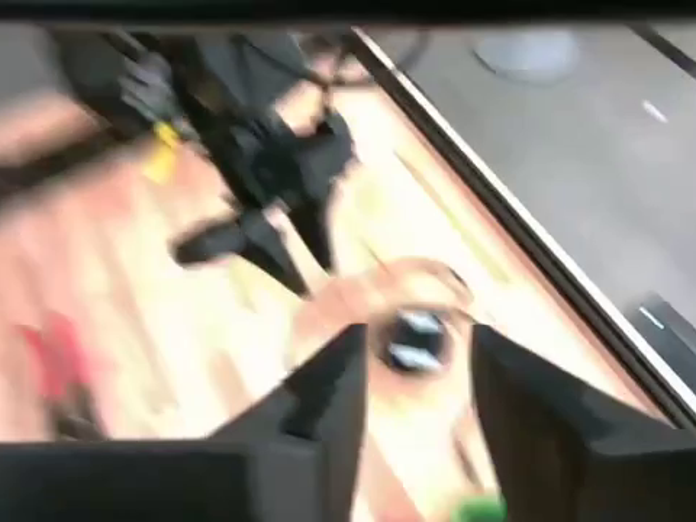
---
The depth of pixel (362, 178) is 66.3 centimetres.
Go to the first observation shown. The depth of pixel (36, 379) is 57.4 centimetres.
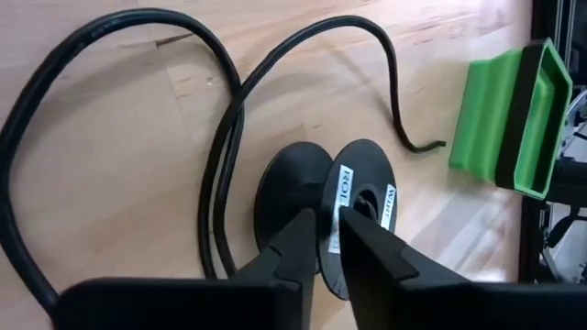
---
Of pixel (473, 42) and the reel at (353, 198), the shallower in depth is the reel at (353, 198).
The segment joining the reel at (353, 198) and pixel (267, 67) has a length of 6.7 centimetres.
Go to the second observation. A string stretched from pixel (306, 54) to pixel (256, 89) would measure 3.5 centimetres.
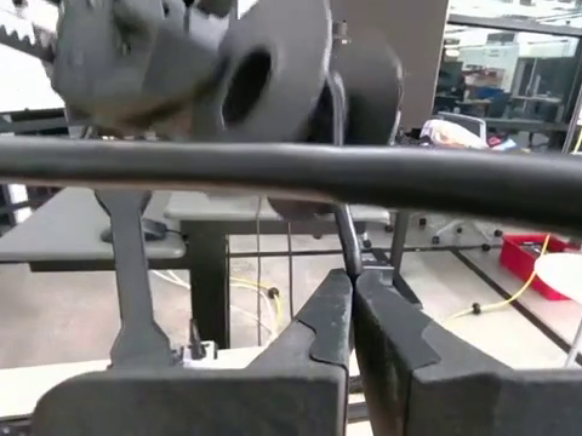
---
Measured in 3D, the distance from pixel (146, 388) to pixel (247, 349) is 72.9 centimetres.
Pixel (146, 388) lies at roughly 3.6 centimetres from the camera.
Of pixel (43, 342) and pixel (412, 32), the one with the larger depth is pixel (412, 32).
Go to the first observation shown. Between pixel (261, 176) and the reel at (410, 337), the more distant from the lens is the reel at (410, 337).
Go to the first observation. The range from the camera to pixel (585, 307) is 53.5 centimetres.
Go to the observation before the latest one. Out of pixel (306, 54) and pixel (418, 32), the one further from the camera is pixel (418, 32).
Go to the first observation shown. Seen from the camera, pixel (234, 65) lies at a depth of 29.1 centimetres.
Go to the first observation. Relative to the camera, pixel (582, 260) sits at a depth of 144.0 centimetres.
